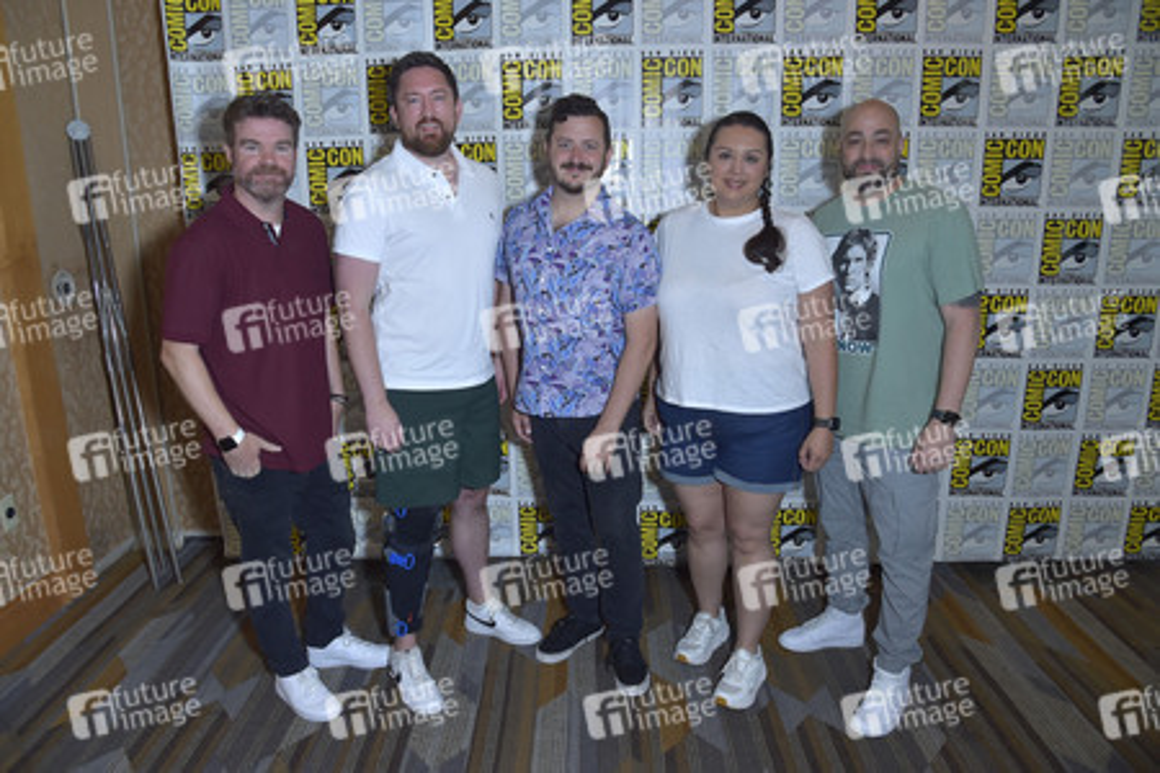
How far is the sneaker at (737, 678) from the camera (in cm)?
238.0
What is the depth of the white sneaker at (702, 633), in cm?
254.7
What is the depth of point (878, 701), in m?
2.21
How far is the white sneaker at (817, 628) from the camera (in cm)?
261.7
